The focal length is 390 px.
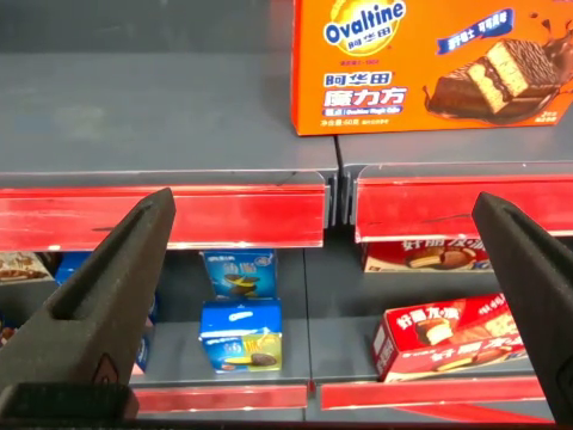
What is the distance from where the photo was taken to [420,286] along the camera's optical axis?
61.7cm

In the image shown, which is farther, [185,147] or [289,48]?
[289,48]

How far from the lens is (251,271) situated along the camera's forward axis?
55.3 centimetres

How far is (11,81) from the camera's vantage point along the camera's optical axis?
11.48 inches

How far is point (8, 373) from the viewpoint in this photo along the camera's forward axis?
0.222 ft

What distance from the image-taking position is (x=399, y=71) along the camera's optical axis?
213 millimetres

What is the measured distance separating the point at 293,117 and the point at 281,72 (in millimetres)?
73

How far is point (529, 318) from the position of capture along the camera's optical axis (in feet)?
0.31

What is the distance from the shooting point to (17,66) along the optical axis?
0.30m

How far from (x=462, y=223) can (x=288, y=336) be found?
0.40 meters

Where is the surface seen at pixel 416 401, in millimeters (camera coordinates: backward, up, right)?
(-549, -267, 185)

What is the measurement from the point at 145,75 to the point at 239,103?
0.266 feet

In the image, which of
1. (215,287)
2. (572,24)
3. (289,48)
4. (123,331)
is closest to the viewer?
(123,331)

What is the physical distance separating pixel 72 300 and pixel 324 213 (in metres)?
0.17

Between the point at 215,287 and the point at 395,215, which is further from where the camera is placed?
the point at 215,287

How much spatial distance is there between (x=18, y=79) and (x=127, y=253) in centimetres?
27.7

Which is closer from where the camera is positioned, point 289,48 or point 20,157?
point 20,157

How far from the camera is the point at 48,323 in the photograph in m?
0.08

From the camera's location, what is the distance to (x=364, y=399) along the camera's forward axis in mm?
548

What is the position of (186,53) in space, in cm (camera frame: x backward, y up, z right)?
(-31.4, 13.0, -8.0)

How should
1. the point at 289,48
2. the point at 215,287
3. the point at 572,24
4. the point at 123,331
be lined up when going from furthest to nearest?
the point at 215,287, the point at 289,48, the point at 572,24, the point at 123,331

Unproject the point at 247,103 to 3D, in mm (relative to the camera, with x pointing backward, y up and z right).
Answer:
(-271, 78, -27)

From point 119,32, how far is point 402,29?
25.0 cm
